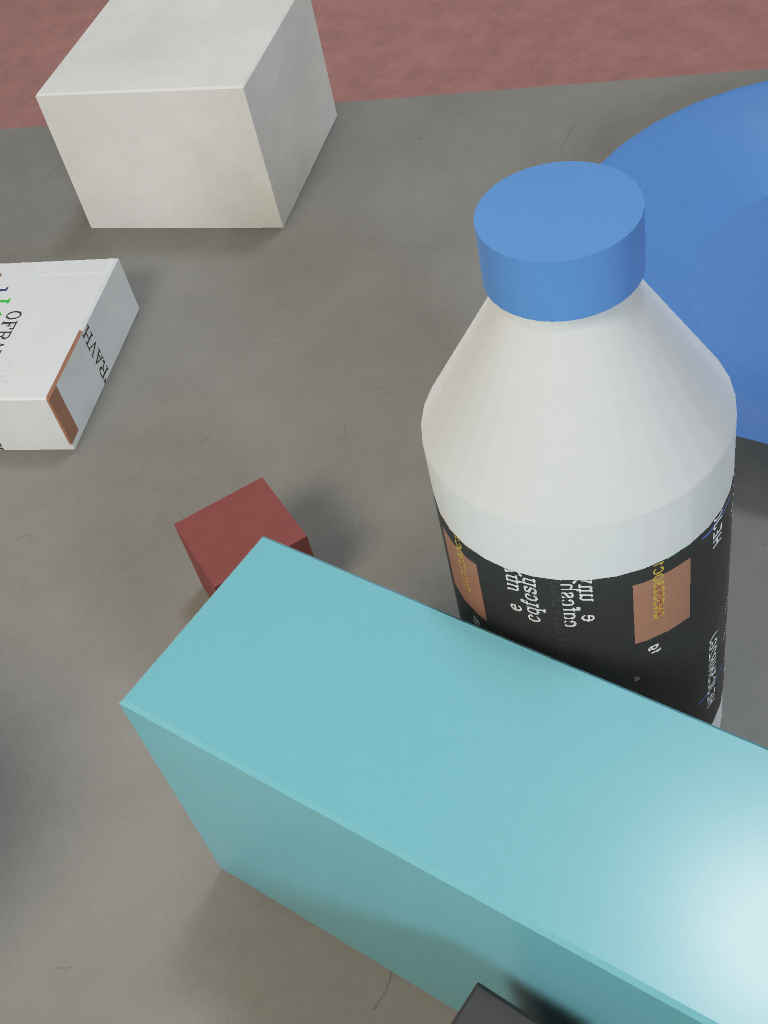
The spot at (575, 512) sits 22.8 cm from the camera.
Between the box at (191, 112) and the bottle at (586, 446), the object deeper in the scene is the box.
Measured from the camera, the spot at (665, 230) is 45.0 cm away.
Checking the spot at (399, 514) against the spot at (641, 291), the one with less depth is the spot at (641, 291).
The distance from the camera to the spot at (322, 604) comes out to 26.7 cm.
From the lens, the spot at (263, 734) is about 24.7 cm away.
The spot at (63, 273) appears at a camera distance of 47.1 cm.
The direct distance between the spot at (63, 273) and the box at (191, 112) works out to 8.2 cm.
